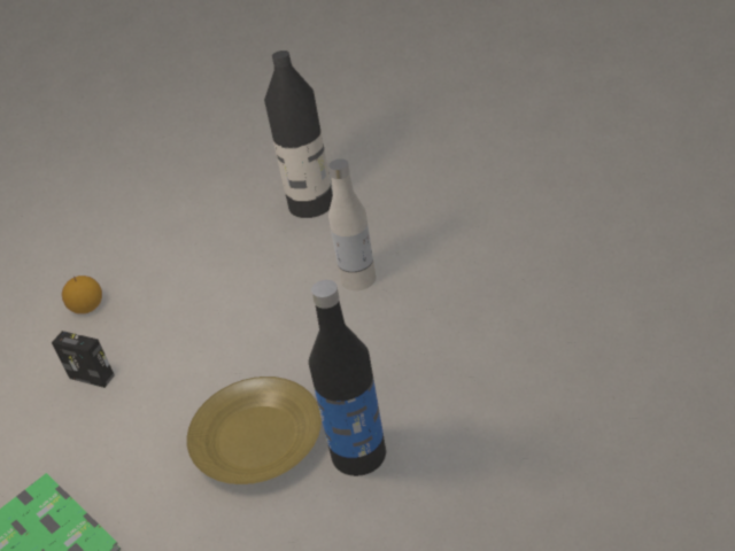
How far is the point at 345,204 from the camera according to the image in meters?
1.32

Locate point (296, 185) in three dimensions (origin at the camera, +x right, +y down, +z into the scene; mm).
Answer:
(-128, -164, 1553)

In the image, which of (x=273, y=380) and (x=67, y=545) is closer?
(x=67, y=545)

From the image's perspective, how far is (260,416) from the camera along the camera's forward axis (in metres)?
1.24

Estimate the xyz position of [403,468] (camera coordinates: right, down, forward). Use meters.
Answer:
(0.048, 0.257, 1.141)

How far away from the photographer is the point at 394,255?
148.4 cm

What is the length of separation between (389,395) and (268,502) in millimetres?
237

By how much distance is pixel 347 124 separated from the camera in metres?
1.84

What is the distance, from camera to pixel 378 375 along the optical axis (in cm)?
127.4

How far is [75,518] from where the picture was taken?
1125 millimetres

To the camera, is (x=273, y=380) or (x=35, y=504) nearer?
(x=35, y=504)

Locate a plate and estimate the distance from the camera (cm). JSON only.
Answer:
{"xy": [254, 429], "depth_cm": 121.8}

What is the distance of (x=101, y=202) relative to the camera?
5.684 feet

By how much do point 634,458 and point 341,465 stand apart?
1.233ft

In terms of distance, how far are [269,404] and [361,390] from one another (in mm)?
251

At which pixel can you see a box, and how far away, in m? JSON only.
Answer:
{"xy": [83, 358], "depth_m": 1.289}

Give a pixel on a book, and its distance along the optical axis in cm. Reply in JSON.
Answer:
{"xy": [43, 524], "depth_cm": 112.4}

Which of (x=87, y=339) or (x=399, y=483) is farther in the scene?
(x=87, y=339)

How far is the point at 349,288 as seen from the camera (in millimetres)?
1427

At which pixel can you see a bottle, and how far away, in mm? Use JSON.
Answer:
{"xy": [345, 388], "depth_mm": 1030}

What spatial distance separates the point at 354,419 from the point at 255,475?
0.18 m
